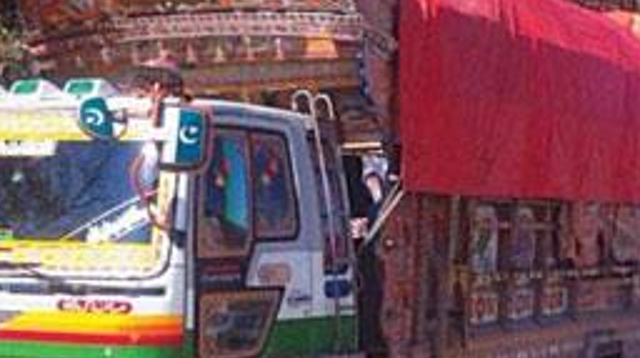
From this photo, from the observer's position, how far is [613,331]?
10280 mm

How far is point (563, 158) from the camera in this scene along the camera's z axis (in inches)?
360

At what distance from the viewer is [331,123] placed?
7337 mm

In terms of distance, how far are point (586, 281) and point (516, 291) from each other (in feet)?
4.20

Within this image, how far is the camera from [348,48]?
280 inches

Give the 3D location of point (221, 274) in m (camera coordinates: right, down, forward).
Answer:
(-0.44, 0.42, 6.22)

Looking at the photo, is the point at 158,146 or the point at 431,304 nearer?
the point at 158,146

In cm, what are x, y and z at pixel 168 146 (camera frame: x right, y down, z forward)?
(-65, -14, 609)

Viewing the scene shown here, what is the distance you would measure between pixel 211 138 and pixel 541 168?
3.25 m

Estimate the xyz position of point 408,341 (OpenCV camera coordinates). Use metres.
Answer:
(0.48, 0.89, 7.55)

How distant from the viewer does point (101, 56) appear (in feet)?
25.7

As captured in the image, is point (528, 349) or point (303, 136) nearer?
point (303, 136)

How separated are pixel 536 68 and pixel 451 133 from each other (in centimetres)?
119

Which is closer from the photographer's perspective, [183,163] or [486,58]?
[183,163]

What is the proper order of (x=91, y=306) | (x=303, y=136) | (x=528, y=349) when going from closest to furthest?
(x=91, y=306) → (x=303, y=136) → (x=528, y=349)

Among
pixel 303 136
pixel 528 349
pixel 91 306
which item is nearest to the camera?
pixel 91 306

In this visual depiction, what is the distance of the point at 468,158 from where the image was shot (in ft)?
26.1

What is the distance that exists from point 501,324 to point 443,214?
1.02 meters

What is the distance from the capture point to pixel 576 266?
9767 mm

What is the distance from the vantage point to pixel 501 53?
326 inches

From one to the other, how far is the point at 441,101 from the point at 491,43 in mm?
716

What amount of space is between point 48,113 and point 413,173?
2.01 meters

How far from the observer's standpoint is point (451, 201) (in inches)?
315
